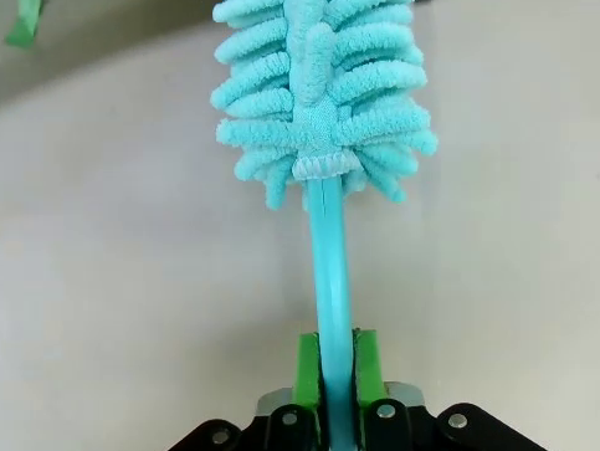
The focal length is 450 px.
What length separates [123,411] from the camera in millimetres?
256

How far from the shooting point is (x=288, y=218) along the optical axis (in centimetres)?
24.2

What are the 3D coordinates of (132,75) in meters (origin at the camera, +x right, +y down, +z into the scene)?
(-0.099, -0.089, 0.245)

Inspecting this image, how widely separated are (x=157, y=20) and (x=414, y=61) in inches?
7.44

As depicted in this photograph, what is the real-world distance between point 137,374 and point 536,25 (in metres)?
0.321

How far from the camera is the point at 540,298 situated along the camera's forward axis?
235 mm

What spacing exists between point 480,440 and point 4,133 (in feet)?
1.019

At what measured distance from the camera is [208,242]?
0.246m

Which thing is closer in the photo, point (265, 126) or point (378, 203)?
point (265, 126)

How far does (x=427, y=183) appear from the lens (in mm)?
236

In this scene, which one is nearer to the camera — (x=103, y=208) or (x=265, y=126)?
(x=265, y=126)

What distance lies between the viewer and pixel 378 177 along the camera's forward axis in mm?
130

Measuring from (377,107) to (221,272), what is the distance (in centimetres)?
15.7

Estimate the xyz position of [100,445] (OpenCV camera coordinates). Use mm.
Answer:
(-135, 148, 259)

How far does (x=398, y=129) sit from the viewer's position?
0.368 feet

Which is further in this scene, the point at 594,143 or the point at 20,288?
the point at 20,288

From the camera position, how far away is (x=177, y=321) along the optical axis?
250 mm
